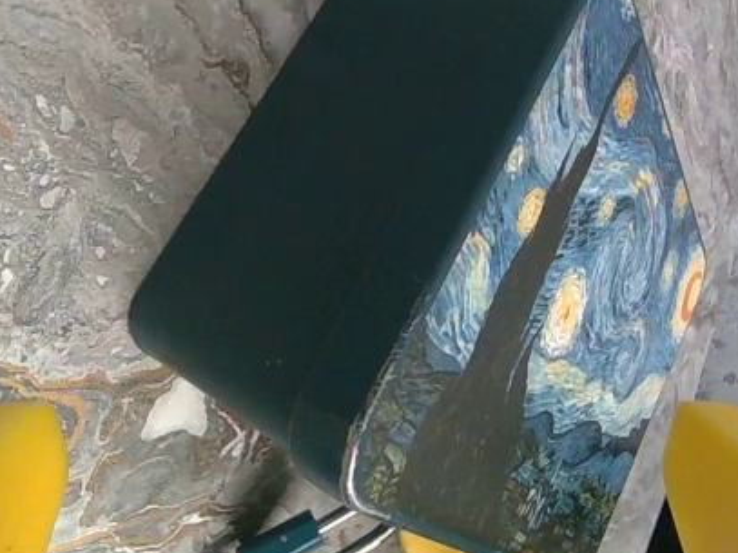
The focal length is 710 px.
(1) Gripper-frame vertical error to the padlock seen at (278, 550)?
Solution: In tool coordinates, the vertical delta from the gripper's pointing axis to the padlock seen at (278, 550) is 12.3 cm down.
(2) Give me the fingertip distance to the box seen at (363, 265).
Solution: The box seen at (363, 265) sits 5.2 cm from the gripper's fingertips.
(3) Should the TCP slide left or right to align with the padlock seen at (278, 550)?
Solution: From the hand's current position, the padlock seen at (278, 550) is to the left.
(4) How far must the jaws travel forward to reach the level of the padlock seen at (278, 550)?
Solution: Only counting the approach direction, the padlock seen at (278, 550) is forward of the fingertip plane by 7.5 cm.
